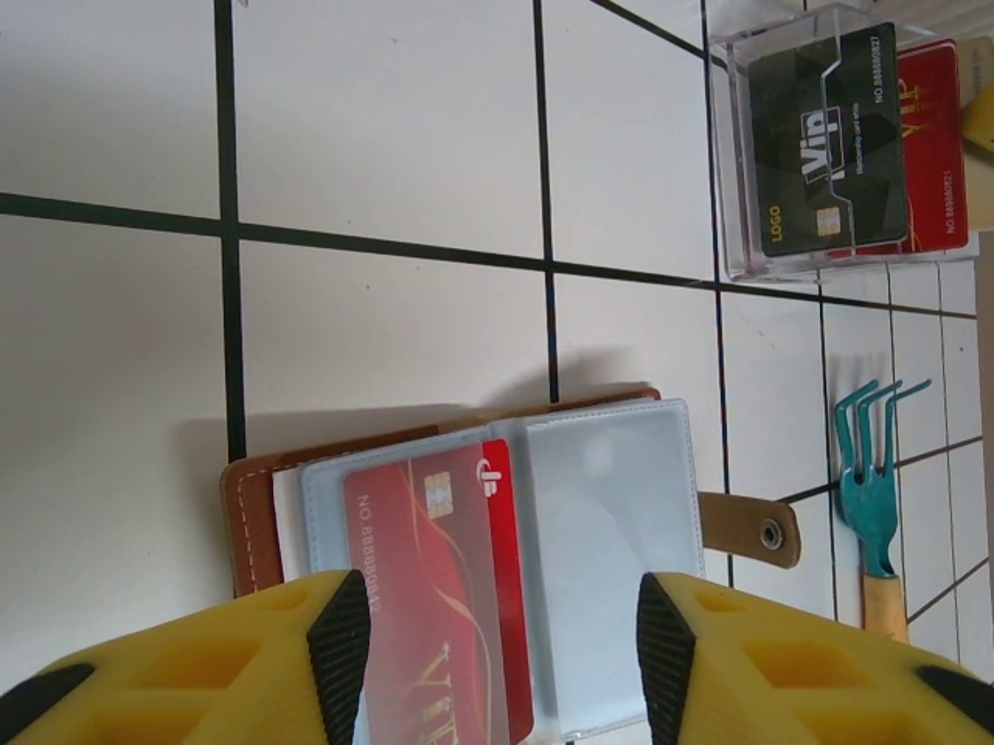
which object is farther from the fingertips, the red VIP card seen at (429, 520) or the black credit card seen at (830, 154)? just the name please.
The black credit card
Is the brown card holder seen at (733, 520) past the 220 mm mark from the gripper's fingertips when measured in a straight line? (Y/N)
N
